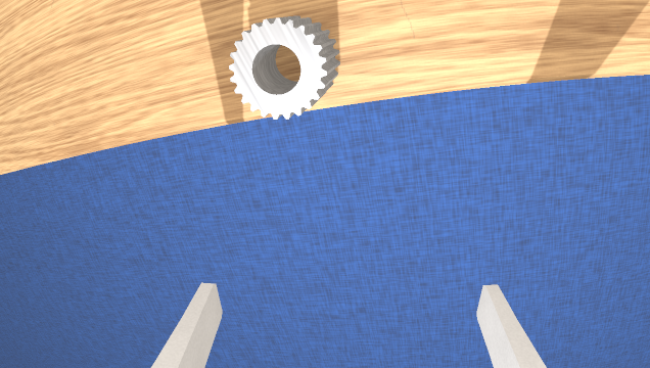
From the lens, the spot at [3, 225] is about 146.2 centimeters away.
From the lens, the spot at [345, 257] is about 112.7 centimeters away.
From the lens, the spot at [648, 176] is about 84.7 centimeters away.
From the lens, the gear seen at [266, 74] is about 13.3 centimeters away.
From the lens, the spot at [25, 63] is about 16.7 centimeters away.
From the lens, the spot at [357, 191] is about 103.6 centimeters away.
